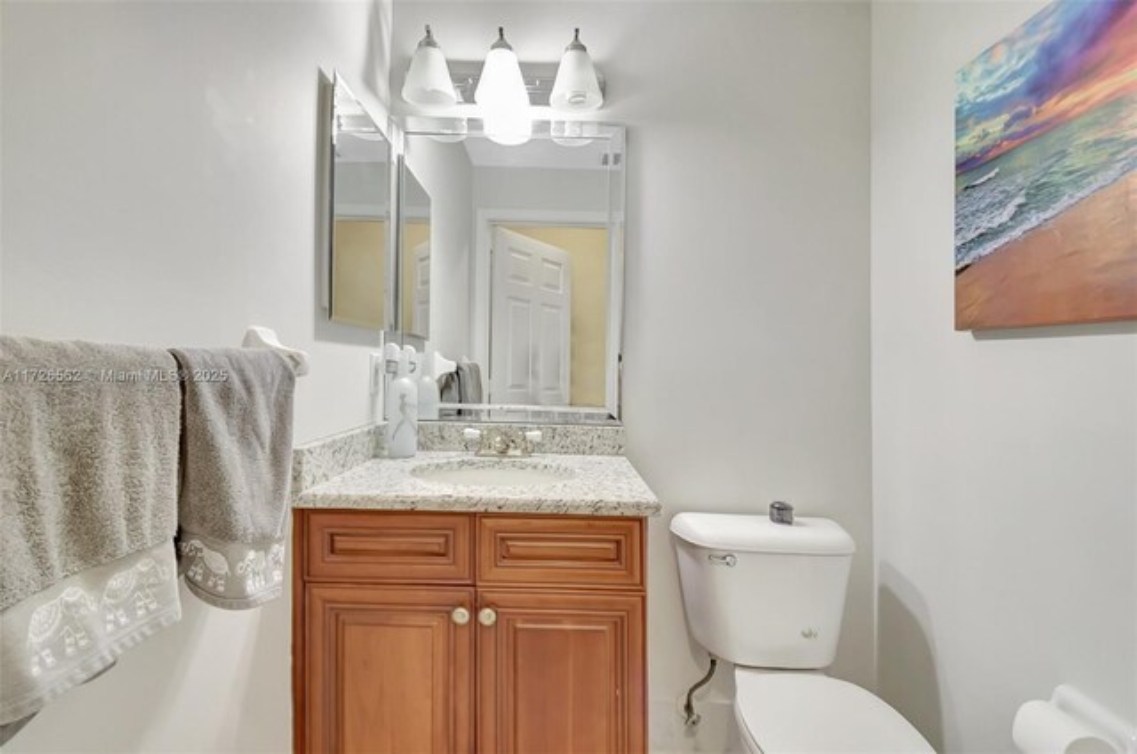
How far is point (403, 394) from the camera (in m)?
1.43
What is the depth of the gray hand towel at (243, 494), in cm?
61.6
